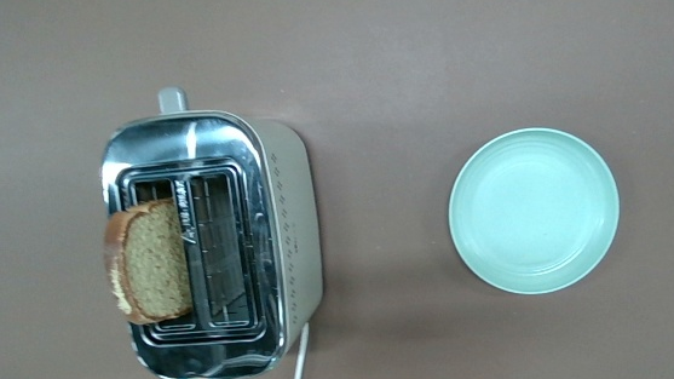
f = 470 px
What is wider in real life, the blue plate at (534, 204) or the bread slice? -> the blue plate
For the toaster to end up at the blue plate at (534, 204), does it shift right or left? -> right
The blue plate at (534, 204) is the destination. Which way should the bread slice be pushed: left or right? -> right
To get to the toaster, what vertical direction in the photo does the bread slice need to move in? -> up
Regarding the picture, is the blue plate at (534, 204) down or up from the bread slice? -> up
